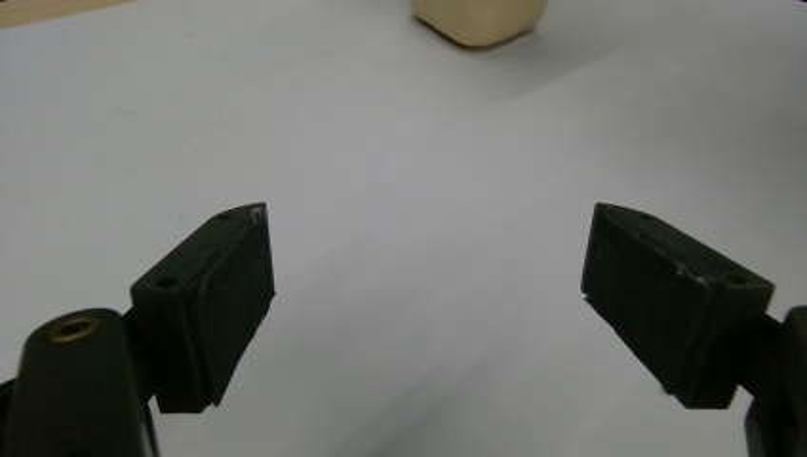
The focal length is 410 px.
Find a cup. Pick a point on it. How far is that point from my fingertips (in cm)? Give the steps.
Where the fingertips would meet: at (421, 210), depth ≈ 10.8 cm
Cup: at (480, 21), depth ≈ 27.3 cm
Ahead = object depth - fingertip depth = 27.3 - 10.8 = 16.5 cm
Right of the fingertips ≈ 4.6 cm
Down from the fingertips ≈ -13.3 cm
Distance = √(ahead² + right² + down²) = √(16.5² + 4.6² + (-13.3)²) = 21.7 cm
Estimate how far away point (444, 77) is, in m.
0.274
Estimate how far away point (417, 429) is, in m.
0.140
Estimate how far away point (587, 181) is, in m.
0.220
